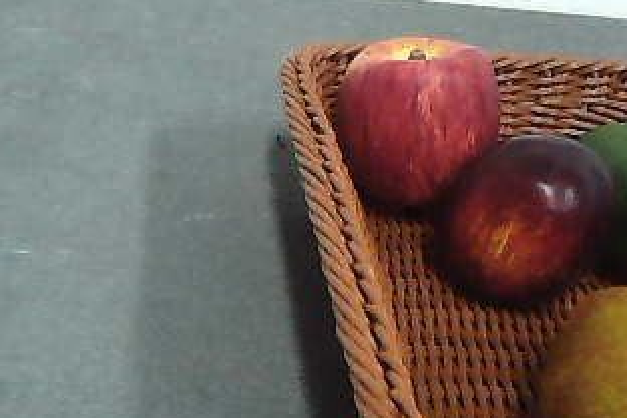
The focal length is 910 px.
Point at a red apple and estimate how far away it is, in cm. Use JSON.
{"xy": [416, 111], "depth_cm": 36.5}
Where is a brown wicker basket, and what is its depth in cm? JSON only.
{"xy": [439, 362], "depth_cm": 32.0}
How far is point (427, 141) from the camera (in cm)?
36.7
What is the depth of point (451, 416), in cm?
29.8
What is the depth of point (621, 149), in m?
0.363
